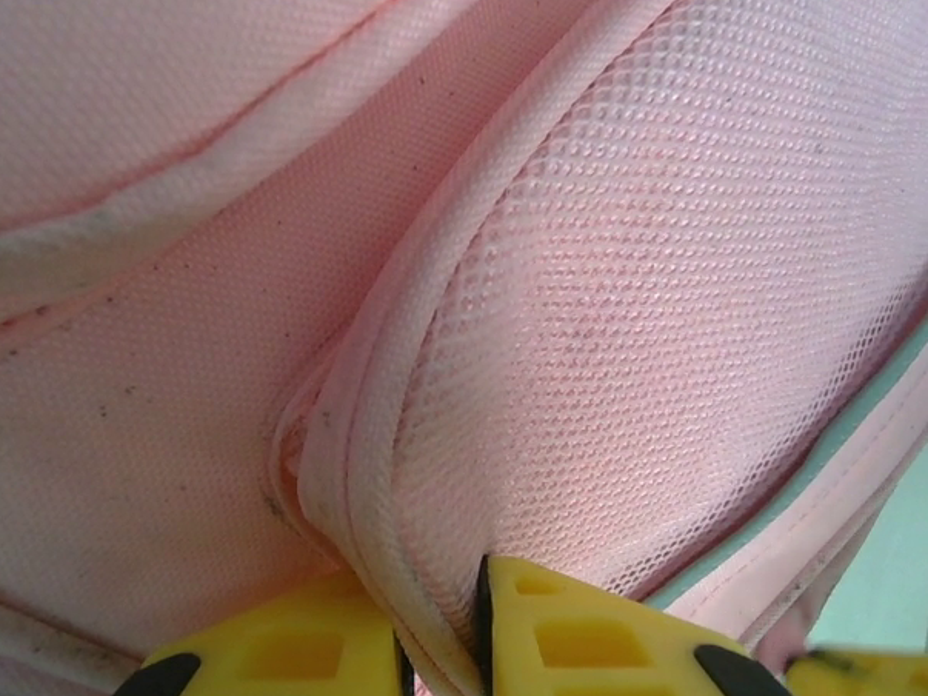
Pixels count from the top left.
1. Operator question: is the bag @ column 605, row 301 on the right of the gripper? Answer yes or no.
yes
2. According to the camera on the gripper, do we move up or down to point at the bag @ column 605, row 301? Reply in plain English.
Up, in its own frame.
